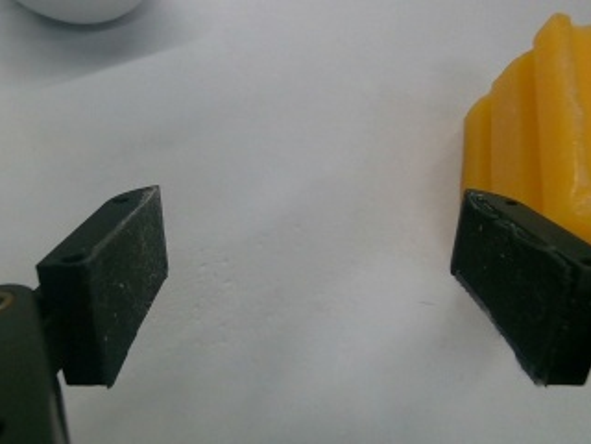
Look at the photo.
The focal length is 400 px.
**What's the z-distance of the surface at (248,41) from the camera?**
0.233 m

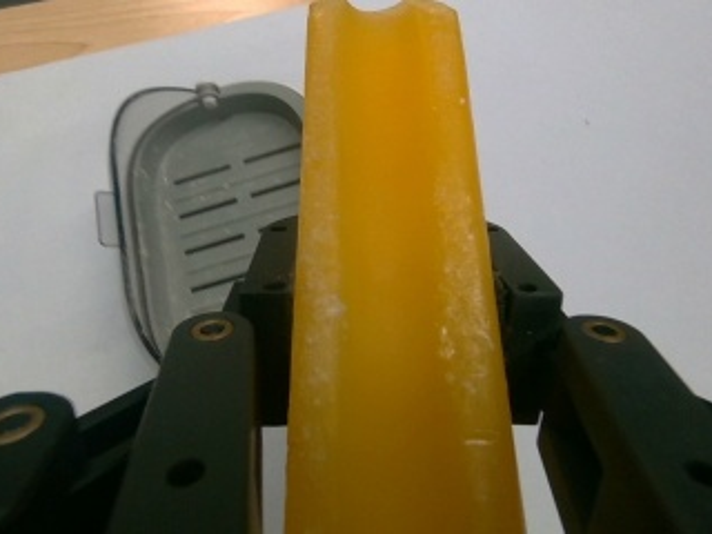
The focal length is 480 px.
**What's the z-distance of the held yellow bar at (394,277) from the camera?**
0.078 m

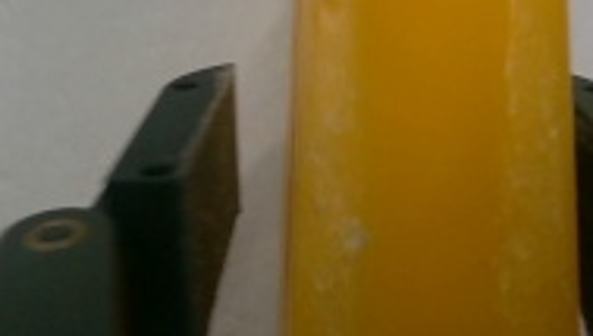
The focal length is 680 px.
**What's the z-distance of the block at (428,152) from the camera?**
0.067 m

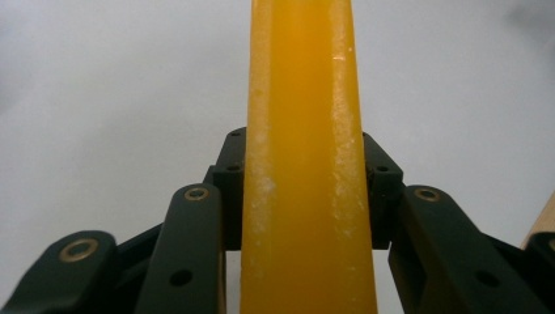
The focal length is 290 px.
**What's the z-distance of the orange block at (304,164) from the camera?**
0.076 m

